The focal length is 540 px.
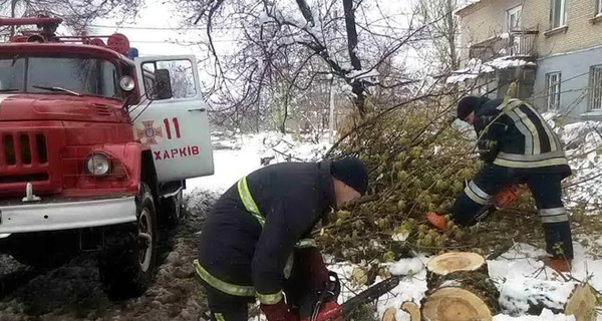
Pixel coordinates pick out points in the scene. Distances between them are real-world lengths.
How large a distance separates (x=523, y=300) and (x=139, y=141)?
3.68 m

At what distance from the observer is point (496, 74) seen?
7.38 meters

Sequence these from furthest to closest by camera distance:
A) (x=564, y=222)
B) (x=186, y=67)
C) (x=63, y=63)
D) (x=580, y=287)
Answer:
(x=186, y=67) → (x=63, y=63) → (x=564, y=222) → (x=580, y=287)

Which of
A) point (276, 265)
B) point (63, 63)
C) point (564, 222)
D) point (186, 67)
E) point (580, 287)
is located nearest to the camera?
point (276, 265)

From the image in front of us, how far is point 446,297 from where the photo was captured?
3.34 meters

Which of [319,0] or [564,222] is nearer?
[564,222]

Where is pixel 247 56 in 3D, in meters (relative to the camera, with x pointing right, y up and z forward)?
(-0.83, 1.61, 8.36)

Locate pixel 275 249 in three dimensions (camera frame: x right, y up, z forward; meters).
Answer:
(-0.12, -0.41, 2.47)

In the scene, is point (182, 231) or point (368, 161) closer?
point (368, 161)

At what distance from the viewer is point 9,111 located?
13.0 ft

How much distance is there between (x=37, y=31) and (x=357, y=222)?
12.8ft

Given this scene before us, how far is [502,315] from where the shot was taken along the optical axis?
130 inches

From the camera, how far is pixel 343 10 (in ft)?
26.5

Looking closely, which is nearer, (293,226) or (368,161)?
(293,226)

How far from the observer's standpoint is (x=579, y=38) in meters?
15.6

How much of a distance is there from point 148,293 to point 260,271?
8.35 ft

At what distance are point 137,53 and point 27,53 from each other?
4.80 ft

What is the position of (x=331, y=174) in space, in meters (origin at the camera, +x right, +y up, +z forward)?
(0.15, -0.07, 2.60)

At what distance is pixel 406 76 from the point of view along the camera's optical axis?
25.0ft

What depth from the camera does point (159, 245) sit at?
21.0 feet

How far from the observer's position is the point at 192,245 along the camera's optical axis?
627 centimetres

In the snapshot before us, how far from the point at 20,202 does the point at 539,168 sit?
3846mm

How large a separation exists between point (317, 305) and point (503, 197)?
240cm
